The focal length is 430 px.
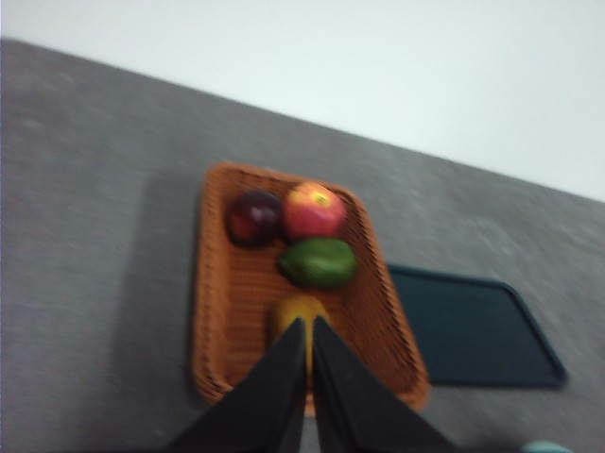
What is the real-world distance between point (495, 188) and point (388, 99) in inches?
11.76

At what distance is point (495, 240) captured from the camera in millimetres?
724

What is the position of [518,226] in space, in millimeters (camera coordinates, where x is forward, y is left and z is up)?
(794, -385, 2)

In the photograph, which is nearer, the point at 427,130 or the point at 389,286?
the point at 389,286

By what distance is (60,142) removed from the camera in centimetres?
50.7

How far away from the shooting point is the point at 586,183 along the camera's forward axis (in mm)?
1016

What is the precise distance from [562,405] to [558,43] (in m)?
0.62

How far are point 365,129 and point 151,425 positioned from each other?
0.66 metres

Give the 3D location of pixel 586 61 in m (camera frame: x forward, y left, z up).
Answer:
(0.798, -0.514, 0.308)

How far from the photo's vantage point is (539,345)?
21.77 inches

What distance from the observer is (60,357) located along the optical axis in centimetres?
32.9

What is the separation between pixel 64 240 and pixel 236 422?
15.77 inches

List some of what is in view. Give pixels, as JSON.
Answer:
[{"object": "golden oval fruit", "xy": [301, 312]}]

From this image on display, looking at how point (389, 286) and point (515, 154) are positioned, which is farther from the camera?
point (515, 154)

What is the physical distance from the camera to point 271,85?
2.442ft

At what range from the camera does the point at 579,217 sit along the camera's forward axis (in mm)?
936

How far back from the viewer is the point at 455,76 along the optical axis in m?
0.78

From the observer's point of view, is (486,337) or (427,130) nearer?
(486,337)
